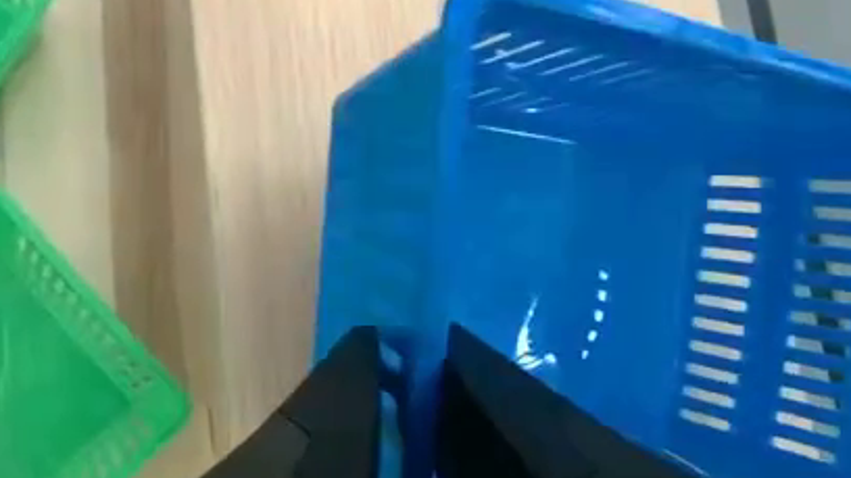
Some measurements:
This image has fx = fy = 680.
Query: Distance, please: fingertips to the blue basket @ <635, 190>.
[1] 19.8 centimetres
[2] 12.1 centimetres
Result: [2]
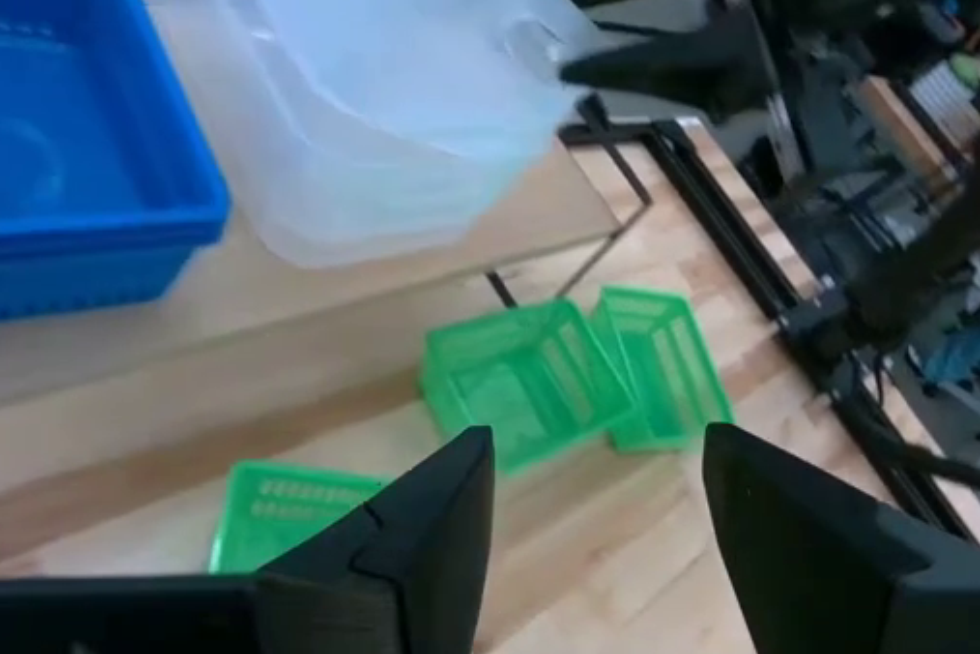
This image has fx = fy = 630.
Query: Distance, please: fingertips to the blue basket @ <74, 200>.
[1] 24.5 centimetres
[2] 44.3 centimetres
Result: [1]
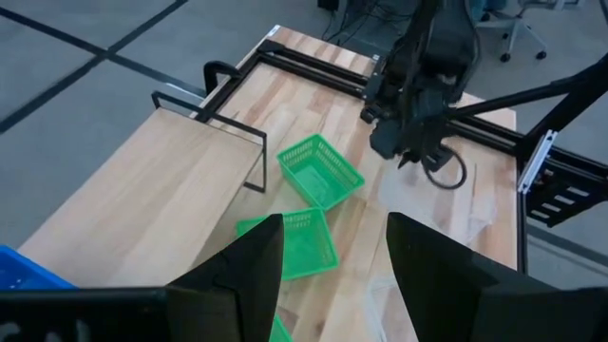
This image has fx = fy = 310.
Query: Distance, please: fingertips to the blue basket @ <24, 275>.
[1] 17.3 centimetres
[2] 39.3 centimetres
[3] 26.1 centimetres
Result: [2]
